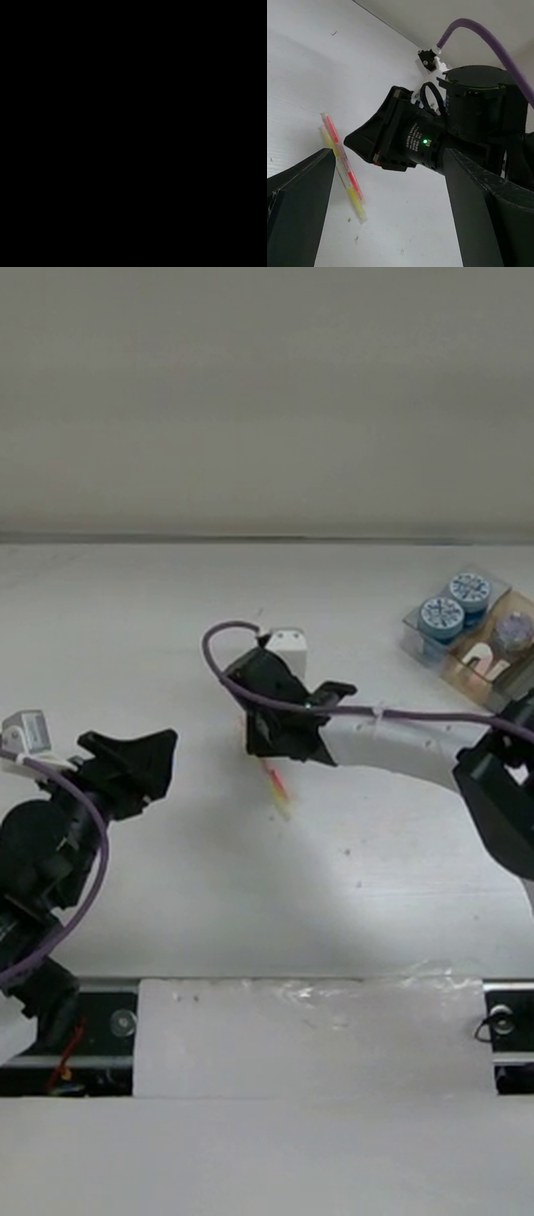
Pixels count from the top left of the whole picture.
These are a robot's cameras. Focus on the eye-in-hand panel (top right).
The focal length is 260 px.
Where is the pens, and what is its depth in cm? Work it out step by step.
Position in the image: (342, 168)
Endpoints: (321, 126), (364, 221)
Size in the image = sqrt((364 - 321)^2 + (221 - 126)^2) = 104 px
Real size ≈ 15.3 cm
Depth = focal length * real size / size in the image = 260 * 15.3 / 104 = 38.2 cm
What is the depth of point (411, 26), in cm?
71.9
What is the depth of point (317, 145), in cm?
36.5
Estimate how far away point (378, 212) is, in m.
0.396
